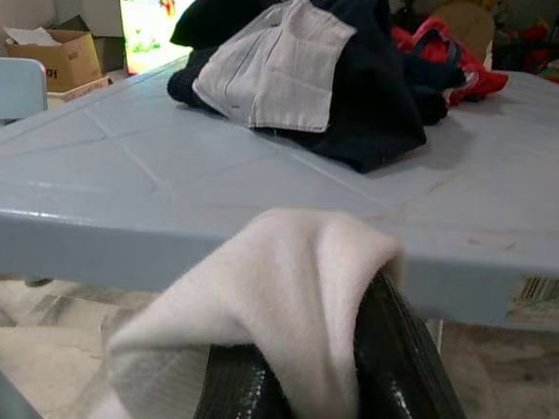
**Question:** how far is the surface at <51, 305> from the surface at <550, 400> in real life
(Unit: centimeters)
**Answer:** 139.0 centimeters

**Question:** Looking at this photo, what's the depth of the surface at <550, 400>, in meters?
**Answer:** 0.974 meters

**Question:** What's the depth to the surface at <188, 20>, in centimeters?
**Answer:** 47.5 centimeters

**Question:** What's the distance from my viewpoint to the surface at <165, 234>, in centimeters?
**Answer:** 20.5 centimeters

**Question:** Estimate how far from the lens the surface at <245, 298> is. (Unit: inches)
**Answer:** 2.4 inches

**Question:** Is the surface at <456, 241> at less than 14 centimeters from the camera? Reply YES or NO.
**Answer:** NO

